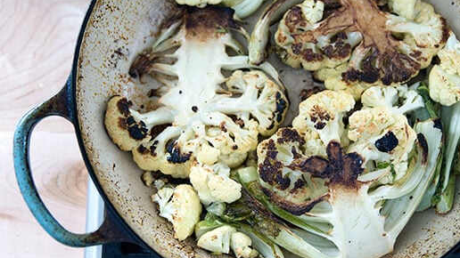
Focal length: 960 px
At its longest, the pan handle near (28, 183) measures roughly 9 centimetres.
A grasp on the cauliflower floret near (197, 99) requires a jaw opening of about 11 centimetres.
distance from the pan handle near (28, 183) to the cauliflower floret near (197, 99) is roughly 14 centimetres
